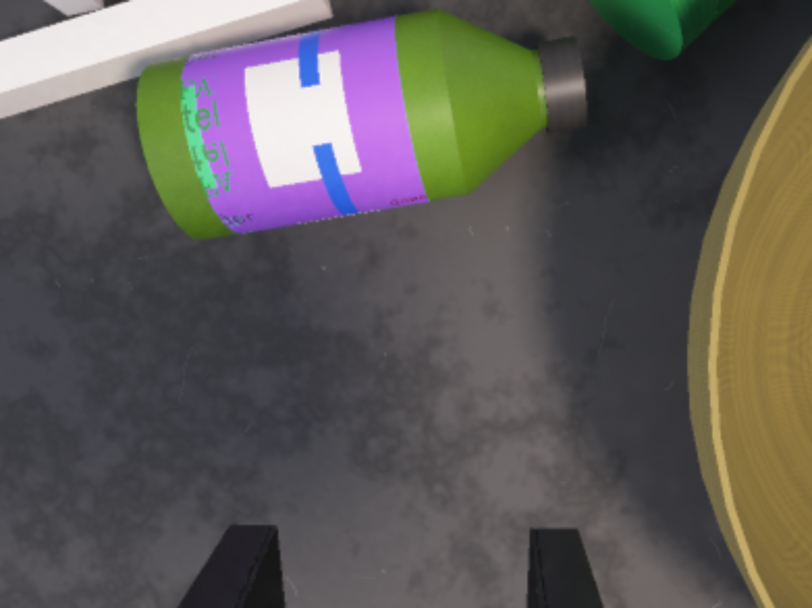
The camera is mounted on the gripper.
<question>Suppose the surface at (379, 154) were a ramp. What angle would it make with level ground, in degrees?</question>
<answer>37 deg.</answer>
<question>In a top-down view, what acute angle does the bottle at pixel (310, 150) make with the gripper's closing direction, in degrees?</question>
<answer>10 deg.</answer>
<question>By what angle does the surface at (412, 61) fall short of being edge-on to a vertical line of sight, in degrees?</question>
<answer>77 deg.</answer>
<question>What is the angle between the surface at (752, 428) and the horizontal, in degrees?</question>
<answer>48 deg.</answer>
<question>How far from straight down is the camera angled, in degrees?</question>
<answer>9 deg.</answer>
